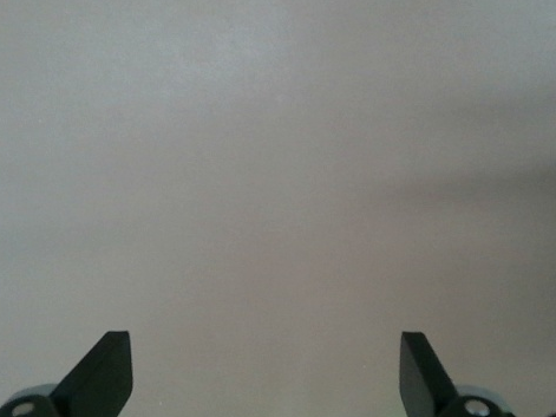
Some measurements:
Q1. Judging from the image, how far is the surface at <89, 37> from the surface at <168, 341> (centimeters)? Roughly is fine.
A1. 44 cm.

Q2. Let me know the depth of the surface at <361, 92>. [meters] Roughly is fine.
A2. 0.55 m.

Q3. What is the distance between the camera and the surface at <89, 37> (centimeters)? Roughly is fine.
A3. 59 cm.

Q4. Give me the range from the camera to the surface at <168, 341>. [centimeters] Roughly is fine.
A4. 70 cm.

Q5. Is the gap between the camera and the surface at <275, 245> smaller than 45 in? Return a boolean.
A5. True

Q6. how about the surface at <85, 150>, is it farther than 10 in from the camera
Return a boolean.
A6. True

